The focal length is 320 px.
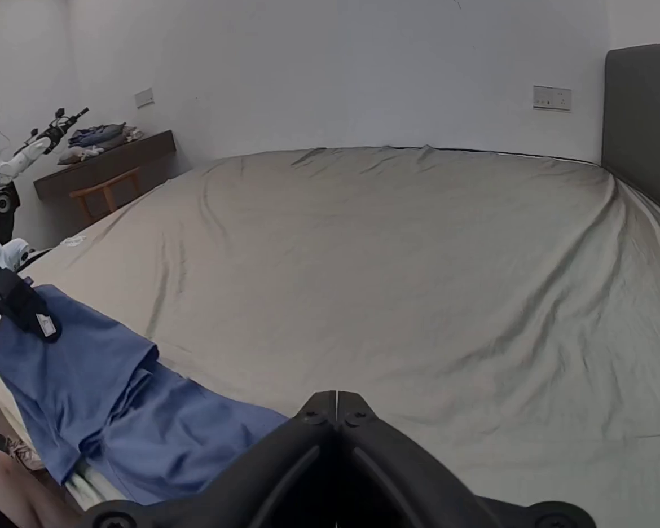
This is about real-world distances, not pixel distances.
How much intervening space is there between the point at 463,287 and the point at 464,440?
0.814ft

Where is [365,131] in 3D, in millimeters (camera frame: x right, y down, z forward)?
(161, -605, 1376)

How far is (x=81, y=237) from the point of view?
935mm

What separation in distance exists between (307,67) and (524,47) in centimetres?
95.7

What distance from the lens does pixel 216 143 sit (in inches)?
64.96

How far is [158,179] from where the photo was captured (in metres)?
1.890

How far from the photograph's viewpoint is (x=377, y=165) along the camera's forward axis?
1120 mm

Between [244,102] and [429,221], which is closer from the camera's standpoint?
[429,221]

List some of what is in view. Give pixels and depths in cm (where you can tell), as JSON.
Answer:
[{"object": "shirt", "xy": [122, 394]}, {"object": "bed", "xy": [247, 316], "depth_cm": 46.3}]

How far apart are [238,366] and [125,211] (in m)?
1.044

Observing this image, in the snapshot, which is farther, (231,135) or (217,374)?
(231,135)

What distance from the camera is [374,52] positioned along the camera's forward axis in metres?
1.175

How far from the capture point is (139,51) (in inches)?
57.41

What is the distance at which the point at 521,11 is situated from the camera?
0.868 m

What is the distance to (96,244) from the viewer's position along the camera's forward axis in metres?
0.839

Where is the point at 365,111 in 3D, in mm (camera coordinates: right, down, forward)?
(156, -681, 1330)

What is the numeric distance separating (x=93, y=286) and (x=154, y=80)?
1.575m

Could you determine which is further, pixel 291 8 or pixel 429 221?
pixel 291 8
